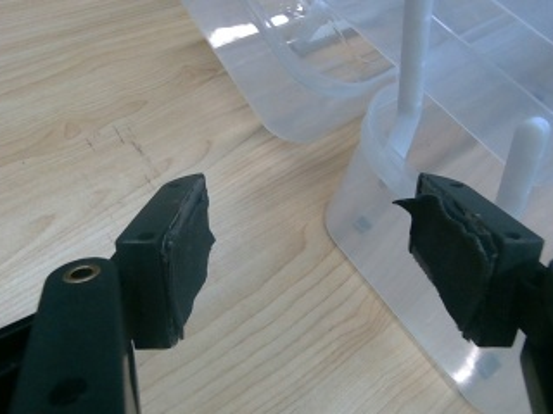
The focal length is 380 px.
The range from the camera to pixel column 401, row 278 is 25.1 centimetres.
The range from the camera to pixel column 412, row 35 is 14.7 centimetres.
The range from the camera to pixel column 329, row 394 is 21.2 centimetres.
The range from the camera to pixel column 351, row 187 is 22.3 centimetres.
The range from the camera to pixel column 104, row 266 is 7.4 centimetres.
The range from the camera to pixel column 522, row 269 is 7.5 centimetres.
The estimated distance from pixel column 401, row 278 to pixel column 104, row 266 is 21.6 centimetres.
